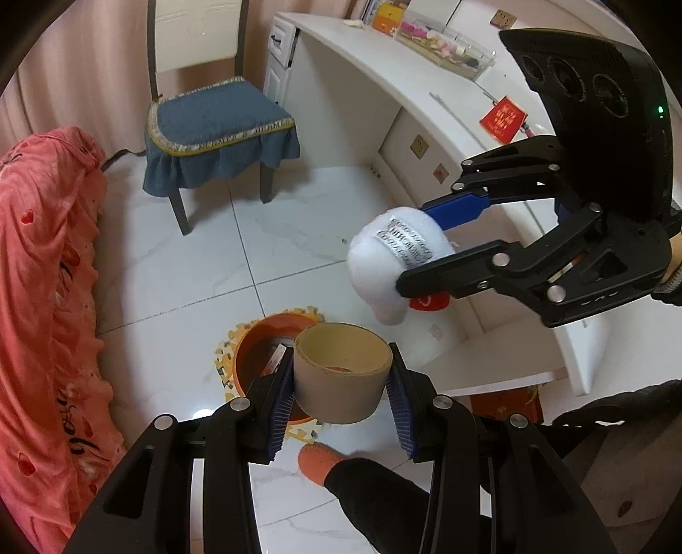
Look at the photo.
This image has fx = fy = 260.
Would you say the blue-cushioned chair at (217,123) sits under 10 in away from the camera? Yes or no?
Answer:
No.
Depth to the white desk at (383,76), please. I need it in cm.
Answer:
31.5 cm, roughly.
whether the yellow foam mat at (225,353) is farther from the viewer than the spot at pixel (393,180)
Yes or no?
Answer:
No.
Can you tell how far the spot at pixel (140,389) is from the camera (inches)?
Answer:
24.5 in, roughly.
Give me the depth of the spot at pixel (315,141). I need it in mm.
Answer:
Looks like 1005 mm.
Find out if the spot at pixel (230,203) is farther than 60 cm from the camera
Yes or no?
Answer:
Yes.
